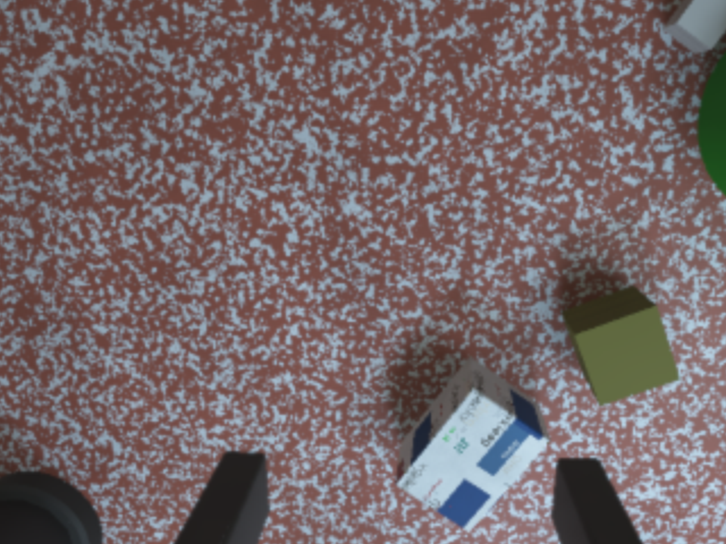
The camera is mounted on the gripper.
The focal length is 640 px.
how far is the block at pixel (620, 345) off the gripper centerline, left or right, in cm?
Right by 11.0 cm
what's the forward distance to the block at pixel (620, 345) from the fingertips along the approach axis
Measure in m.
0.202 m
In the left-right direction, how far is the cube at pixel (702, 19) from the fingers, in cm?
Right by 14.0 cm
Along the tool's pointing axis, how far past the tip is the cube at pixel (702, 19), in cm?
22.6 cm
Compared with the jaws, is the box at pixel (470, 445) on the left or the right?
Right
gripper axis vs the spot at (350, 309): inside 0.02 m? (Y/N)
N
